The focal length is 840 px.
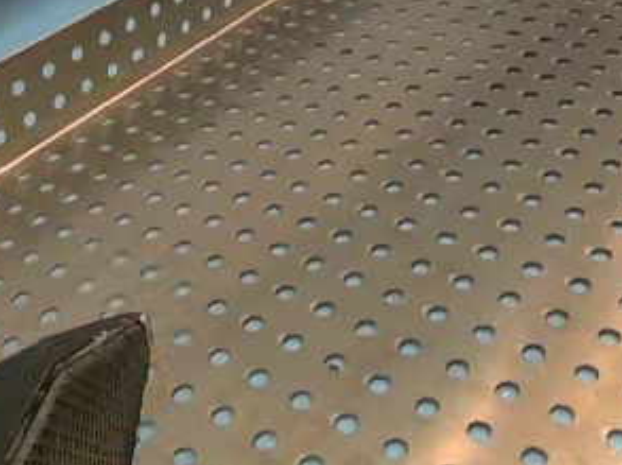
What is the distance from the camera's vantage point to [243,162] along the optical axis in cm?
34.7

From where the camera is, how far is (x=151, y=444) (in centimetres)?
25.0

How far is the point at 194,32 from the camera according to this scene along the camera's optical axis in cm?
42.6

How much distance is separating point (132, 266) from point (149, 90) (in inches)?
4.81

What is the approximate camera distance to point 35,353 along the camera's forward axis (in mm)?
87

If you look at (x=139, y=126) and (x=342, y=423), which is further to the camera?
(x=139, y=126)

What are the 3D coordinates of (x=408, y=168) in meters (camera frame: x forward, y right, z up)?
(0.329, 0.039, 0.025)

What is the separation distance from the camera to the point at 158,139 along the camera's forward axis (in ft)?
1.22

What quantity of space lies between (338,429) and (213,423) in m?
0.04

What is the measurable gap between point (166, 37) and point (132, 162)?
0.09 m

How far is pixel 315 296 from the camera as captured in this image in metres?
0.29

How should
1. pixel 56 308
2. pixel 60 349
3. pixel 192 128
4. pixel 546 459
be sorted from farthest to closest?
1. pixel 192 128
2. pixel 56 308
3. pixel 546 459
4. pixel 60 349

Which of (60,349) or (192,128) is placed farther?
(192,128)

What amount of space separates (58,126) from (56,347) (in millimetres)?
312

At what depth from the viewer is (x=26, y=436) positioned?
0.07 m

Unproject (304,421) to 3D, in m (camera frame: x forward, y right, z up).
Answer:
(0.250, -0.002, -0.056)

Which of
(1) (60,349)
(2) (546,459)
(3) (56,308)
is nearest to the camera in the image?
(1) (60,349)

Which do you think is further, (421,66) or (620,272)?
(421,66)

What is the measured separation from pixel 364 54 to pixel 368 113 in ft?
0.17

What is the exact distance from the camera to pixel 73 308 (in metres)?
0.30

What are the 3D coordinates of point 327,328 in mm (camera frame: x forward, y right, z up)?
(276, 6, -31)

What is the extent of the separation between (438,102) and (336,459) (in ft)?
0.58

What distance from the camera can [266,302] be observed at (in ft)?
0.94
